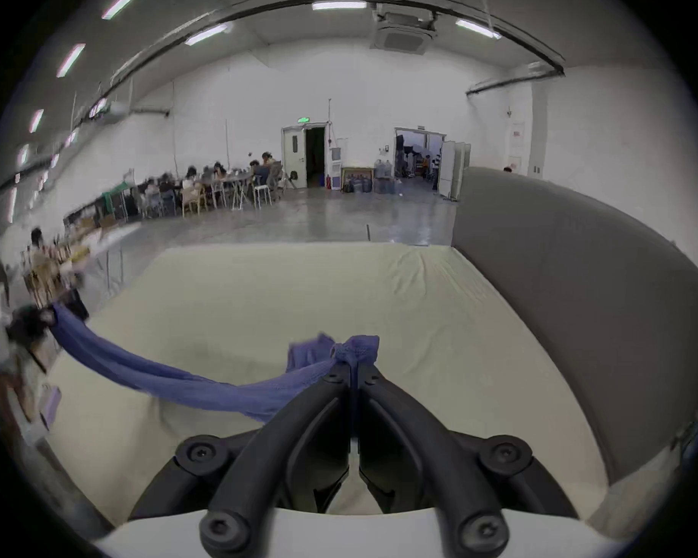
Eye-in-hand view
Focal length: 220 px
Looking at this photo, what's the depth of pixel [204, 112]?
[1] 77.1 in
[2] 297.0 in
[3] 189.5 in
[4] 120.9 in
[3] 189.5 in
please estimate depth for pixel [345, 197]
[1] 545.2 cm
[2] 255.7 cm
[1] 545.2 cm
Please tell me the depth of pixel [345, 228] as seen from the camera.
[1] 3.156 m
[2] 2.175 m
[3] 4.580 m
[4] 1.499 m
[1] 3.156 m
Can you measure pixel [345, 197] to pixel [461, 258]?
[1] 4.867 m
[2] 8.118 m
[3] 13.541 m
[1] 4.867 m
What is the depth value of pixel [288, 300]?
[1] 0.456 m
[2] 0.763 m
[2] 0.763 m
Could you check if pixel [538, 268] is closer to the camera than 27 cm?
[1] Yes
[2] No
[2] No
